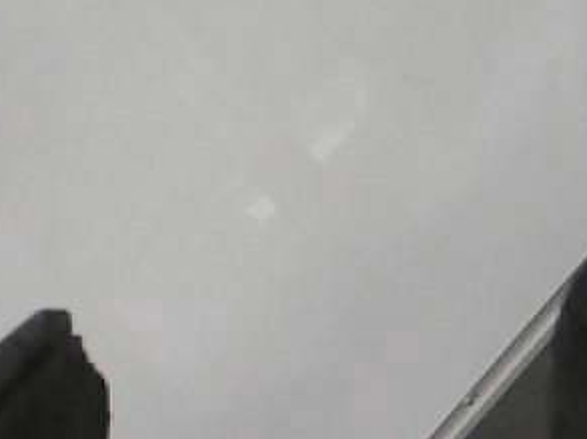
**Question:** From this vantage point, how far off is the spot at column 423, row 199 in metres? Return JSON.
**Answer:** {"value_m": 0.397}

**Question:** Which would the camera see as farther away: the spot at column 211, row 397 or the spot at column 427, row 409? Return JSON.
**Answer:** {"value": "spot at column 427, row 409"}

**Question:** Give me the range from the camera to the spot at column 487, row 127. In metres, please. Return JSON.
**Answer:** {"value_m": 0.402}

